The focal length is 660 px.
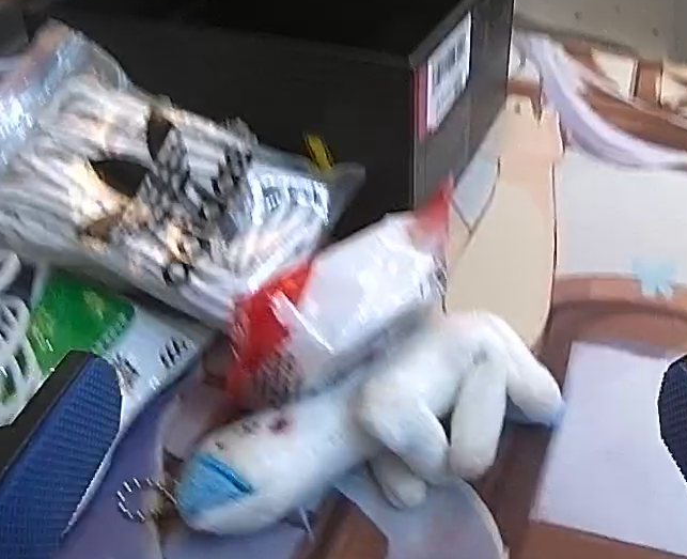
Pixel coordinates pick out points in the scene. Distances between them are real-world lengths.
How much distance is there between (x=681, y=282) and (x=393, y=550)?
0.132 meters

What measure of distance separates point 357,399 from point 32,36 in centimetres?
20.5

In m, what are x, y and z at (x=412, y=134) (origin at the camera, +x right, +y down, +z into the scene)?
(0.020, -0.042, 0.188)

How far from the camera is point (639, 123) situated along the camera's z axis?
276 mm

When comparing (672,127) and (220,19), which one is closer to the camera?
(672,127)

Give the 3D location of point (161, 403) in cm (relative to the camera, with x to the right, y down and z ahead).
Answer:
(-5.3, 3.7, 18.6)

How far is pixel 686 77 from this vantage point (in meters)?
0.306

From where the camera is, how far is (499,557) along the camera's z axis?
0.481 ft

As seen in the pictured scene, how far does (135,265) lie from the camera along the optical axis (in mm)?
176

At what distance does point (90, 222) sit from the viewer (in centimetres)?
17.9

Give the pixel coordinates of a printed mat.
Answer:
(627, 295)

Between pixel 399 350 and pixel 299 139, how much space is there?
0.085 meters

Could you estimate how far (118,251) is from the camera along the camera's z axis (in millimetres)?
176

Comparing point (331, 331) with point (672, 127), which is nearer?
point (331, 331)

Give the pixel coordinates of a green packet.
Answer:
[82, 338]

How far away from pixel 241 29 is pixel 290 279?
0.233 m

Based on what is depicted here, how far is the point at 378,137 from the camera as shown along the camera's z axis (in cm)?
19.4

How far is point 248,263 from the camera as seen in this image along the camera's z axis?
0.594 ft

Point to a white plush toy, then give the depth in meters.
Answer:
(360, 434), 0.151 meters
